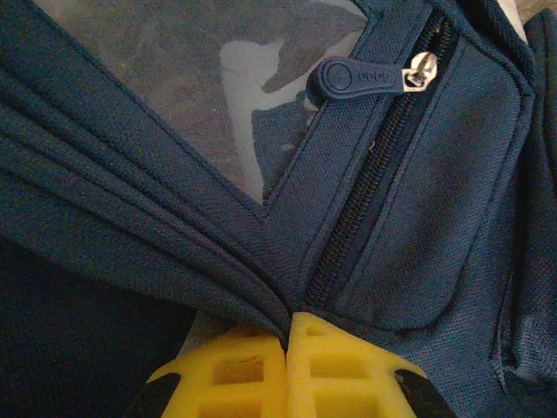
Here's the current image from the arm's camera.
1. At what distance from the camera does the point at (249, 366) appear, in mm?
About 70 mm.
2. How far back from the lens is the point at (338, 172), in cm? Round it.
About 11 cm.
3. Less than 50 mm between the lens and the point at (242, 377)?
No.
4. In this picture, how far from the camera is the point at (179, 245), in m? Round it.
About 0.08 m.
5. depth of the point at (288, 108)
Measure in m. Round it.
About 0.11 m.
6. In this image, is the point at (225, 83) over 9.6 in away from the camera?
No.
